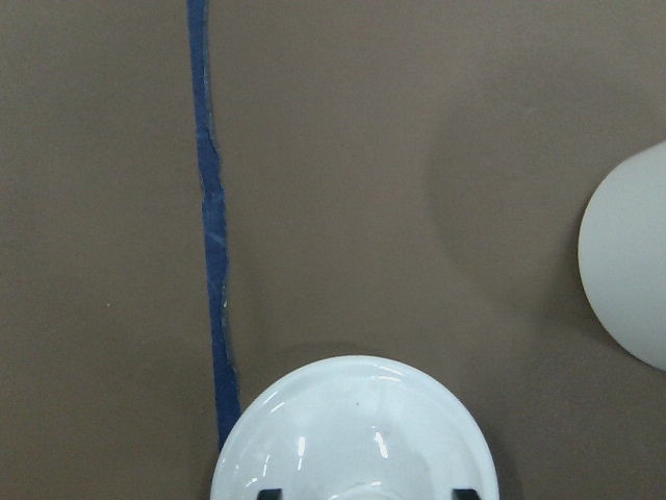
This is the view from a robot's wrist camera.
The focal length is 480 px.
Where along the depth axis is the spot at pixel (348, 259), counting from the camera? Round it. 20 cm
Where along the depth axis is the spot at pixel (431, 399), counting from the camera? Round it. 18 cm
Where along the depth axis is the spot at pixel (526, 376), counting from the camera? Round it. 20 cm
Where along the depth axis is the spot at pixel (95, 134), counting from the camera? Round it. 20 cm
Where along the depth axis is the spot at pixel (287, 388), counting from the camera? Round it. 18 cm
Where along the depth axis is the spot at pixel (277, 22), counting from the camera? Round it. 21 cm
